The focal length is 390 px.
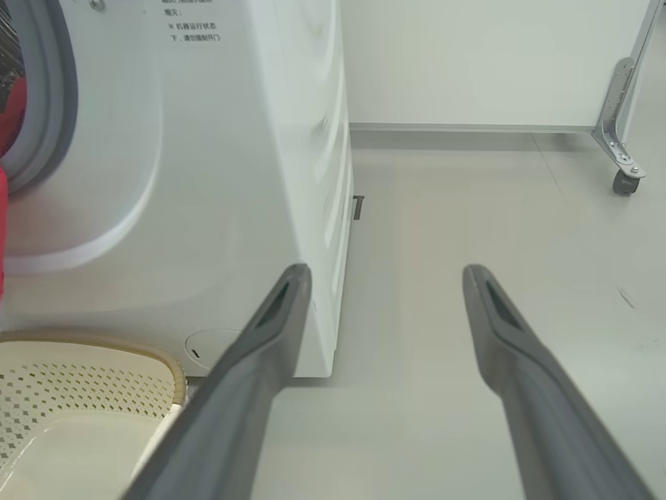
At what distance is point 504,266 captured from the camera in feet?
2.127

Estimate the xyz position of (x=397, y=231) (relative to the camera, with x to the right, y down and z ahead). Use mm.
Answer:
(124, -36, 752)

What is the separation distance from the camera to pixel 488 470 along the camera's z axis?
40.9 cm

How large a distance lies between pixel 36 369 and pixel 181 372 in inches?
8.56

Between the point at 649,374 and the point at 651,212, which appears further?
the point at 651,212

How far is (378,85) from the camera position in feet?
2.790

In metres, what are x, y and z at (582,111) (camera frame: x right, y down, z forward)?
(0.552, -0.310, 0.820)

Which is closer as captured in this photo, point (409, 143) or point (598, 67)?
point (598, 67)

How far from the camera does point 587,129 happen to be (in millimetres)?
844

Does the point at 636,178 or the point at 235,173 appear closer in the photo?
the point at 235,173

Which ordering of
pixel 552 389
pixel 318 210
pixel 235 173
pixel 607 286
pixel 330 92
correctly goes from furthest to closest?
1. pixel 607 286
2. pixel 330 92
3. pixel 318 210
4. pixel 235 173
5. pixel 552 389

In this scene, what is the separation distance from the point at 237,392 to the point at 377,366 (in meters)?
0.483

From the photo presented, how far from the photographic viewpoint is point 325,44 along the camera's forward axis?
0.457 meters

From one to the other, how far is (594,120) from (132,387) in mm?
1007

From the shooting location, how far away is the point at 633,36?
0.716 meters

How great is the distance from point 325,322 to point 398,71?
1.990 ft

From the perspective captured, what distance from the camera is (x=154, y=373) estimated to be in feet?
1.397

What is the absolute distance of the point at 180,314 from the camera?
42.0 cm

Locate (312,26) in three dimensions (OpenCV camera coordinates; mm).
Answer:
(-20, -216, 387)

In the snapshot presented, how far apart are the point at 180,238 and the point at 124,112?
10.4 centimetres

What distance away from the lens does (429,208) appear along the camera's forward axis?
80.0 centimetres

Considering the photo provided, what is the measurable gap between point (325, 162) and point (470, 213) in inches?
16.43

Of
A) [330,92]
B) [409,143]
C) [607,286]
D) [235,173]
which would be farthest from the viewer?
[409,143]
